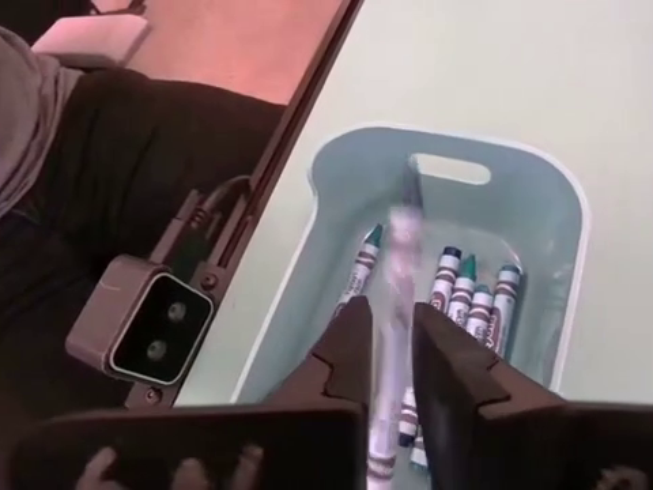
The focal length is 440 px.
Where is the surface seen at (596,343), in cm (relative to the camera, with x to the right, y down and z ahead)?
(11.6, 4.2, 18.3)

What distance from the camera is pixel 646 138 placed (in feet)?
0.70

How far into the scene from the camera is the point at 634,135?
8.47 inches

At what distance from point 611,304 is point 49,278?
20.55 inches

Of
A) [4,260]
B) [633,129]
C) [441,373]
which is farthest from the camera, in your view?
[4,260]

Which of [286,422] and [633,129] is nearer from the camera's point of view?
[286,422]

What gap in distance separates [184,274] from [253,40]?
1.42 m

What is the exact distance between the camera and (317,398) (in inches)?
2.42

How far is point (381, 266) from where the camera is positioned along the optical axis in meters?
0.21

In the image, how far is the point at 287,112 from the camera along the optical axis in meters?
0.27

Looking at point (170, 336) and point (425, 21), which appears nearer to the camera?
point (170, 336)

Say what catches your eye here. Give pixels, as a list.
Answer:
- clear tray (565, 204)

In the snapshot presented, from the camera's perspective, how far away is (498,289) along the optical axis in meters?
0.18

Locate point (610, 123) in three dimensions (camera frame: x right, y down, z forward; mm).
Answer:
(148, -63, 222)

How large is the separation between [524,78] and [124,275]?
0.764 feet

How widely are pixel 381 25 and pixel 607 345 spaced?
0.23 meters

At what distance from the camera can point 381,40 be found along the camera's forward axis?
287 mm

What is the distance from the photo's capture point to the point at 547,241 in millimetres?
176
